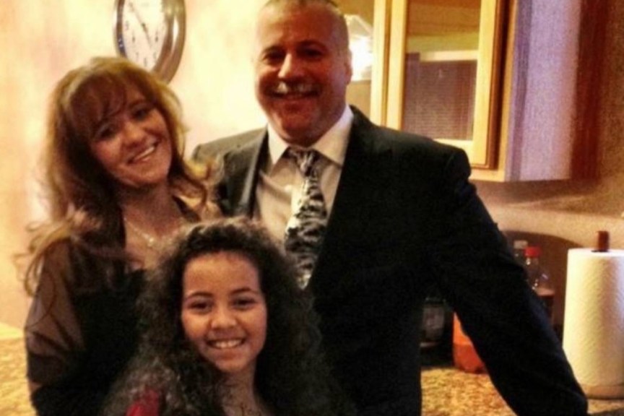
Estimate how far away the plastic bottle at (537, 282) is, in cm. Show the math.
Endpoints: (527, 245), (552, 318)
Physical size ≈ 16.7 cm
Apparent size = √((552 - 527)² + (318 - 245)²) = 77 px
Focal length ≈ 820 px
Distance from the camera = focal length · physical size / apparent size = 820 · 16.7 / 77 = 177.8 cm
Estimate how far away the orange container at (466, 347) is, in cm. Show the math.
Endpoints: (453, 315), (484, 372)
Physical size ≈ 14.4 cm
Apparent size = √((484 - 453)² + (372 - 315)²) = 65 px
Distance from the camera = focal length · physical size / apparent size = 820 · 14.4 / 65 = 181.7 cm
